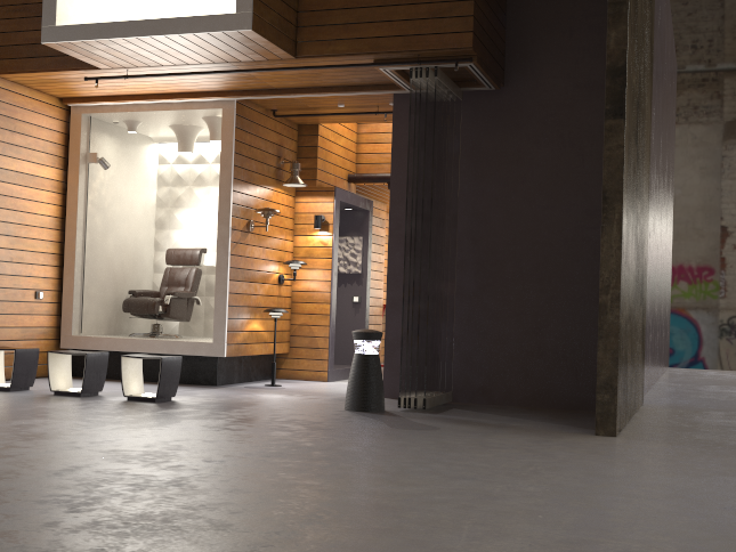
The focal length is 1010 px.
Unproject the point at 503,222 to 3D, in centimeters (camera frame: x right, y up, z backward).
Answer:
(130, 51, -972)

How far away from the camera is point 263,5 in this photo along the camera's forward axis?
8.29m

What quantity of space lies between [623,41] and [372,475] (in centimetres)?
402

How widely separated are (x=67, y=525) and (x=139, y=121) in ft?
27.2

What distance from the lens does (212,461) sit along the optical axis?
546 cm

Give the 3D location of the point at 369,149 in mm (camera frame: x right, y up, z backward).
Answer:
(14, 1663, -13350)

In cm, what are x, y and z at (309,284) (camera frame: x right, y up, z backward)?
(-69, -10, -1203)

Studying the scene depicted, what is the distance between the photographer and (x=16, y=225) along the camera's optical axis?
409 inches

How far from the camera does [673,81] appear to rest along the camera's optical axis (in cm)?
1787

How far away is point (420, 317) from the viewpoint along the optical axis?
345 inches

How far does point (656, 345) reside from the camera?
1418 cm

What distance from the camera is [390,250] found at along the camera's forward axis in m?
10.1

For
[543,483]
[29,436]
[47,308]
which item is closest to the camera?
[543,483]

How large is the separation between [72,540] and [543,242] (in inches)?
266

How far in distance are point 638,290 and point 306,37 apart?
3.78 metres

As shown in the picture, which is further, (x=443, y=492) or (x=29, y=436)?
(x=29, y=436)

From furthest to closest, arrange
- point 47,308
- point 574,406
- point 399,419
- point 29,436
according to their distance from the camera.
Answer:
point 47,308 → point 574,406 → point 399,419 → point 29,436

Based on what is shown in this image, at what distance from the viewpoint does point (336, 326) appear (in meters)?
13.3

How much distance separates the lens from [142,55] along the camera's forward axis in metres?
9.04

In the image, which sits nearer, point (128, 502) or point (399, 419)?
point (128, 502)

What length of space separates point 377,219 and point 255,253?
4348 mm

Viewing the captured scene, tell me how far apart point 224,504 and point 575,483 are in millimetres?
1930
